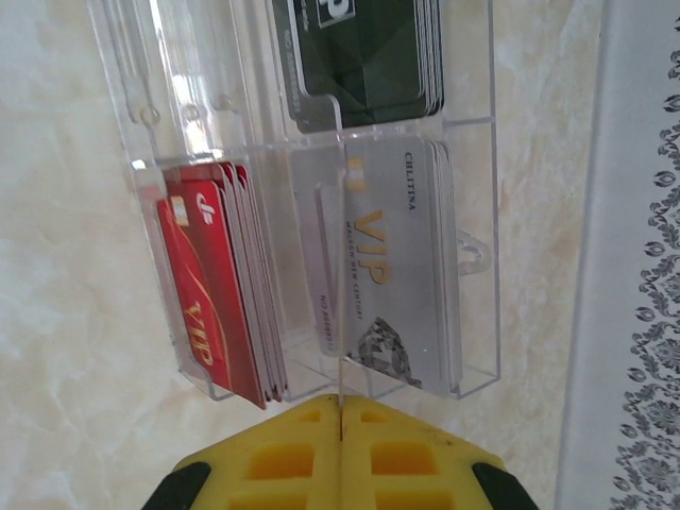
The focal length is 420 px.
(1) depth from camera for the spot at [344, 143]
No need to be exact.
Solution: 14 cm
(2) Which of the spot at [646, 415] and the spot at [346, 211] is the camera farther from?
Solution: the spot at [646, 415]
(3) Find the real distance, not the image one, between the spot at [344, 143] and the spot at [625, 147]. No need to be exact.
Solution: 34 cm
(4) For this image, is the camera closer to the spot at [505, 55] or not, when compared with the spot at [625, 147]? Return a boolean.
Solution: true
(5) From the camera, how far is the spot at [431, 24]? No need to be exact.
Solution: 12 cm
